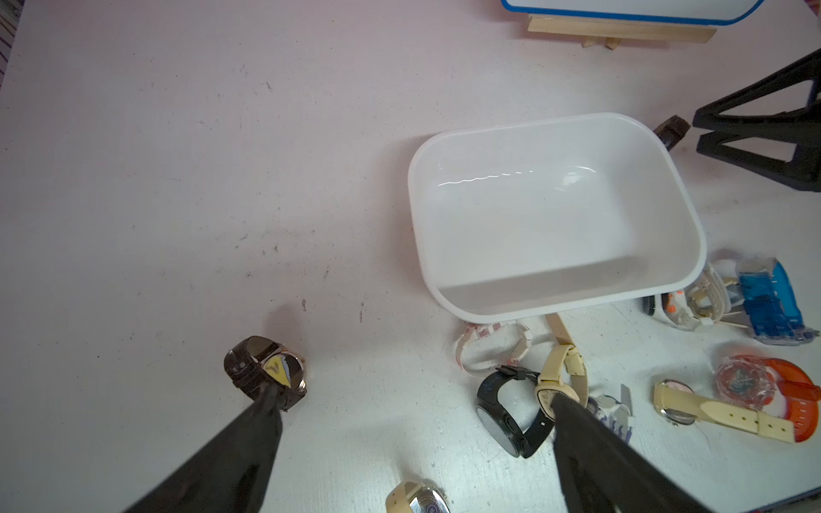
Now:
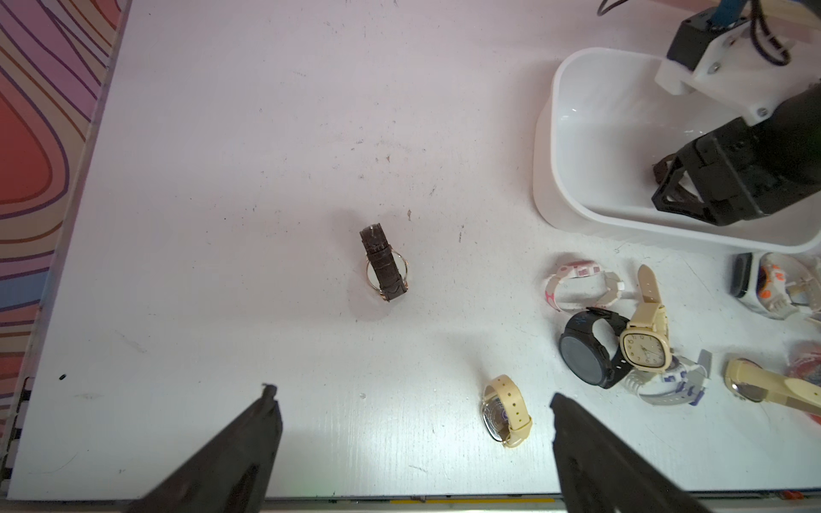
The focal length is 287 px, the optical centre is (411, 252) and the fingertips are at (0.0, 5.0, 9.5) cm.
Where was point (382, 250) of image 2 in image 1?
[249, 372]
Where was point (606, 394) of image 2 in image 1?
[530, 464]
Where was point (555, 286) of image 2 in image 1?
[461, 351]
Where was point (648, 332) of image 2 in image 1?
[555, 386]
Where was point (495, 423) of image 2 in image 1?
out of view
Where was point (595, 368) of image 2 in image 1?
[506, 442]
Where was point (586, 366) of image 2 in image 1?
[501, 438]
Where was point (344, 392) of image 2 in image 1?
out of view
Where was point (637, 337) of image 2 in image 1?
[548, 392]
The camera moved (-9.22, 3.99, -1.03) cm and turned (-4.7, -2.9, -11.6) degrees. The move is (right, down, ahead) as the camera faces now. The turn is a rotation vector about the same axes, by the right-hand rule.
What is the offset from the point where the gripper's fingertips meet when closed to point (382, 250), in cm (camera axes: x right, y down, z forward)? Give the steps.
Same point in image 1: (249, 372)
Lens distortion: small
Without the rotation = (249, 372) rotated by (4.7, 2.9, 11.6) degrees = (254, 311)
Parallax in x = 254 - 382 = -128 px
Pixels from centre = 254 - 411 = -157 px
Depth = (focal length × move right - pixels from centre × move ahead) / parallax = (287 × (-9.22) - (-157) × (-1.03)) / (-128) = (-2646.14 - 161.71) / (-128) = -2807.85 / (-128) = 21.9 cm
Right of the camera = (x - centre x) × depth / focal length = (382 - 411) × 21.9 / 287 = -2.2 cm
Down from the camera = (y - centre y) × depth / focal length = (250 - 252) × 21.9 / 287 = -0.2 cm
Offset = (right, down, depth) - fingertips = (-2.2, -0.2, 21.9) - (0.0, 5.0, 9.5) = (-2.2, -5.2, 12.4) cm
Between the fingers? no
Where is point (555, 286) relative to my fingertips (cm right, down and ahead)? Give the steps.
Same point in image 1: (461, 351)
Lens distortion: small
Without the rotation = (461, 351) rotated by (4.7, 2.9, 11.6) degrees = (456, 335)
Parallax in x = 456 - 555 = -99 px
Pixels from centre = 456 - 411 = 45 px
Depth = (focal length × move right - pixels from centre × move ahead) / parallax = (287 × (-9.22) - 45 × (-1.03)) / (-99) = (-2646.14 - (-46.35)) / (-99) = -2599.79 / (-99) = 26.3 cm
Right of the camera = (x - centre x) × depth / focal length = (555 - 411) × 26.3 / 287 = 13.2 cm
Down from the camera = (y - centre y) × depth / focal length = (286 - 252) × 26.3 / 287 = 3.1 cm
Offset = (right, down, depth) - fingertips = (13.2, 3.1, 26.3) - (0.0, 5.0, 9.5) = (13.2, -1.9, 16.8) cm
Between the fingers? no
